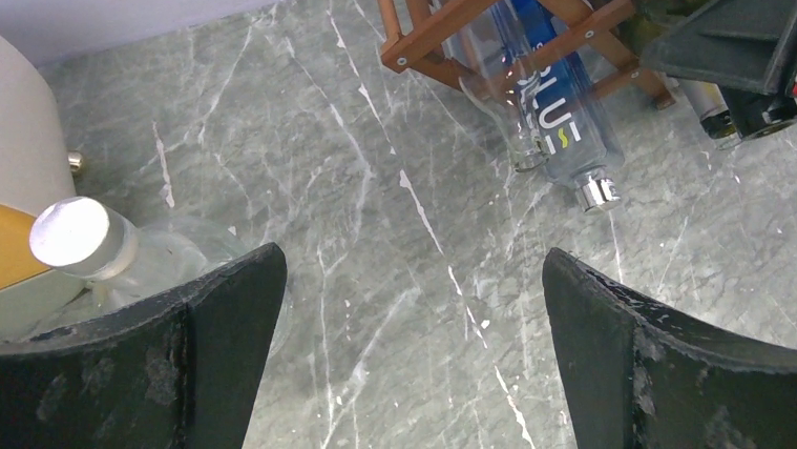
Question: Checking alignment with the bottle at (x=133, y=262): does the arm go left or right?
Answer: Left.

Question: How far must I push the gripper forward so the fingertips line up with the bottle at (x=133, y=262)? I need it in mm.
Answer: ~33 mm.

